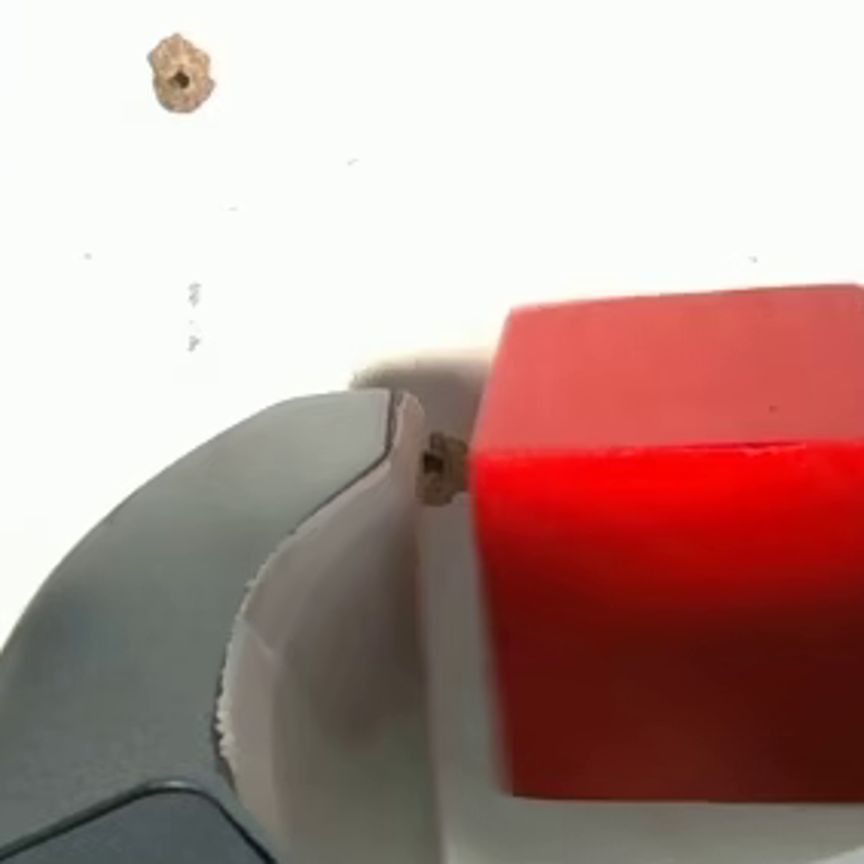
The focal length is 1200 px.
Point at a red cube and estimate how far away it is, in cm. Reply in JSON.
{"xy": [703, 590], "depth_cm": 10.5}
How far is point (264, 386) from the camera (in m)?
0.150
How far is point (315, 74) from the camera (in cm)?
13.0
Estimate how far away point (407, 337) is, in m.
0.143
